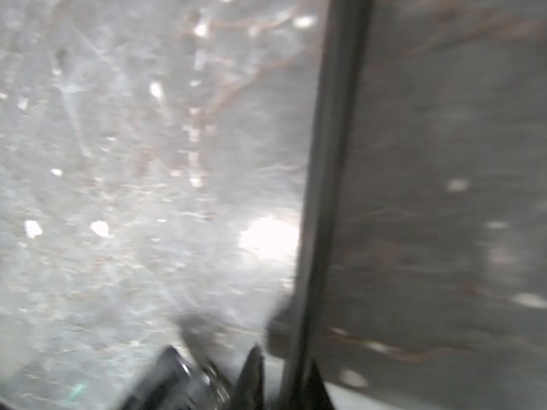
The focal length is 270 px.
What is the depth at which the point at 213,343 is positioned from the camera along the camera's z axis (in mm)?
114

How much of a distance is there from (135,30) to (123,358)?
0.491 ft

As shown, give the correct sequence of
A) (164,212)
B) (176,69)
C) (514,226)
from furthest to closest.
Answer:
(164,212) > (176,69) > (514,226)

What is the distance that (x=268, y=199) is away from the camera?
0.261ft

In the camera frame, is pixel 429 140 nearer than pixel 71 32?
Yes

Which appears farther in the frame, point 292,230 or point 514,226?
point 292,230

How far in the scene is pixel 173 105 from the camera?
8.2 centimetres

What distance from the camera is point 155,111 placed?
0.281 ft

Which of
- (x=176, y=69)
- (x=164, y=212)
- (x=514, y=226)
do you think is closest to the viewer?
(x=514, y=226)

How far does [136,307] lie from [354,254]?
0.11 meters

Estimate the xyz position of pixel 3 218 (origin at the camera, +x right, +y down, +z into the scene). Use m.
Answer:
(-0.142, 0.007, 0.150)

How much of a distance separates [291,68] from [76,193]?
103mm

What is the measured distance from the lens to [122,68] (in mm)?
85

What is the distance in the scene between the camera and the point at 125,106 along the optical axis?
9.0cm

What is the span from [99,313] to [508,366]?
0.17 meters

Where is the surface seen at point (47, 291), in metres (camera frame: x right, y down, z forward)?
(-0.128, 0.046, 0.159)

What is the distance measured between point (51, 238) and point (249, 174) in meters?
0.12

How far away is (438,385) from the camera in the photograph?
77mm

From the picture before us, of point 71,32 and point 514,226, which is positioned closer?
point 514,226

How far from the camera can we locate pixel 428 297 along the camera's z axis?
70mm

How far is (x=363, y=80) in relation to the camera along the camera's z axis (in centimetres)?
5.9

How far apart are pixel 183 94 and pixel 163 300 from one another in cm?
8.1

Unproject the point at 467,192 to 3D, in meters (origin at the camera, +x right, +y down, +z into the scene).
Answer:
(0.044, -0.003, 0.058)
